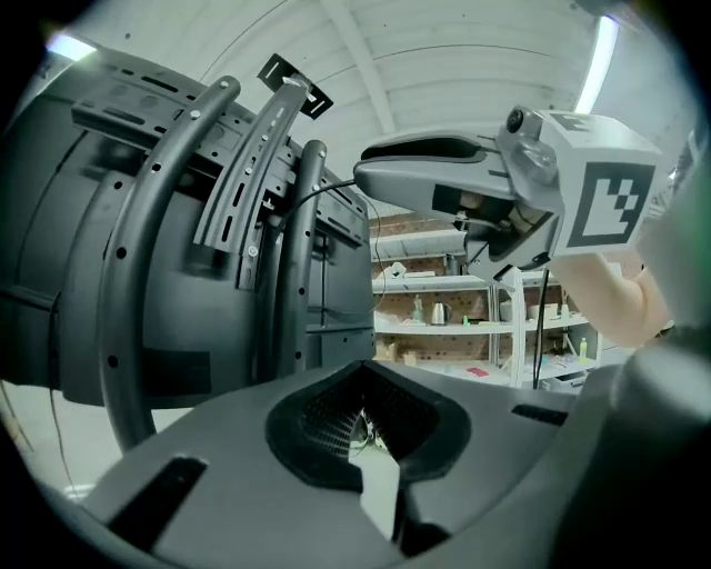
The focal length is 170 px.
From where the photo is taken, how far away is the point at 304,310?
0.24 meters

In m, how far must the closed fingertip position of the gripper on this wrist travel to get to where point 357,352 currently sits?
0.39

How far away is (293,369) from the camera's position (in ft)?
0.70

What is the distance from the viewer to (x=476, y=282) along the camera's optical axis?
135.8 cm

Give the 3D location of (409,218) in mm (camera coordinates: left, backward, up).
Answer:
(-730, -2285, 906)

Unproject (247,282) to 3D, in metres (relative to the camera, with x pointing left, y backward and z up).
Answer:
(0.185, -0.250, -0.003)

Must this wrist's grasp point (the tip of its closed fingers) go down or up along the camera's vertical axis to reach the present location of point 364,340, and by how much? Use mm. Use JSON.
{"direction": "down", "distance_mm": 137}

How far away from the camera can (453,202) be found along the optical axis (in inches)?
3.40

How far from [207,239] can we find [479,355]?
7.678ft

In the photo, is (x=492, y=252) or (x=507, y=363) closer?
(x=492, y=252)

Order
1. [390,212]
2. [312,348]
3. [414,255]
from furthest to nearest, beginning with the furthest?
[390,212] > [414,255] > [312,348]

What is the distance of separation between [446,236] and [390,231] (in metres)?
1.03

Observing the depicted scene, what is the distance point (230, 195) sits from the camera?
194mm

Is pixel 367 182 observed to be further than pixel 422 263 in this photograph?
No

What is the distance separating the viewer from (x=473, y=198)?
0.08 m

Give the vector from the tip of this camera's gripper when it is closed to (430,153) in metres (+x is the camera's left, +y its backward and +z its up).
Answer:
(-0.051, -0.003, 0.158)

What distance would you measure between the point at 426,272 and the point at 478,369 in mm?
1075

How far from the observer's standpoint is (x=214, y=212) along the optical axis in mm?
177

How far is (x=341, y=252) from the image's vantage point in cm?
52.9

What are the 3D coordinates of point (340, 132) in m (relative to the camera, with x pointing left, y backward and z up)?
(0.187, -1.398, 1.534)

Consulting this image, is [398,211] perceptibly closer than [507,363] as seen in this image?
No

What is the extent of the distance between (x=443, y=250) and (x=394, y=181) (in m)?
2.05

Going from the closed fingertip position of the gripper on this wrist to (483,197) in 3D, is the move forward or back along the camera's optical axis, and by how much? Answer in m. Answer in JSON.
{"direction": "back", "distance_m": 0.033}

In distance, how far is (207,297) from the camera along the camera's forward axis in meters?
0.20

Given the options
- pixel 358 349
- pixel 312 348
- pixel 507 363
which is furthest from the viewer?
pixel 507 363

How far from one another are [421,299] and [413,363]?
827 millimetres

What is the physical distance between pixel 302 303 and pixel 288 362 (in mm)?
87
